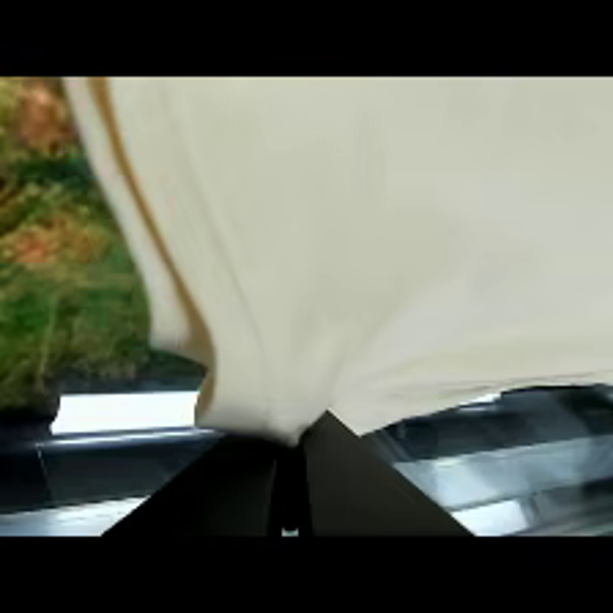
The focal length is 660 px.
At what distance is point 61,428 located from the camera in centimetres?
21.1

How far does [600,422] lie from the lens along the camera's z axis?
1.253 ft

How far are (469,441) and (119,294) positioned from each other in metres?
0.204

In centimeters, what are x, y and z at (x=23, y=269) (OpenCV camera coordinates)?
(-7.2, -1.3, 18.1)

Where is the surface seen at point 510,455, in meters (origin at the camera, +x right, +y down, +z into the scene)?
(0.120, 0.074, 0.350)

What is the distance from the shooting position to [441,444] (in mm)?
317

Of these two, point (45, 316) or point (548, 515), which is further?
point (548, 515)

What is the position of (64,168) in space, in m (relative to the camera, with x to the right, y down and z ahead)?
(-0.058, -0.039, 0.171)

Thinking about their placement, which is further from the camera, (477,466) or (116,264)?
(477,466)

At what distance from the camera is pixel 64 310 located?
0.193 metres

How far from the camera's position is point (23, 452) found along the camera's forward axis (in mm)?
208

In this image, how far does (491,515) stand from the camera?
0.373m

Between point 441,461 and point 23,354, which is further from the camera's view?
point 441,461

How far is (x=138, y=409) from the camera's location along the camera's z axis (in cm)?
22.3

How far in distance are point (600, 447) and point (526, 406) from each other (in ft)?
0.312

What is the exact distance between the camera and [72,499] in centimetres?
22.2

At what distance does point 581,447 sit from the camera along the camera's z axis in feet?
1.267

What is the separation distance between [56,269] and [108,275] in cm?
1.5

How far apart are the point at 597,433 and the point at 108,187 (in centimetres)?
33.0
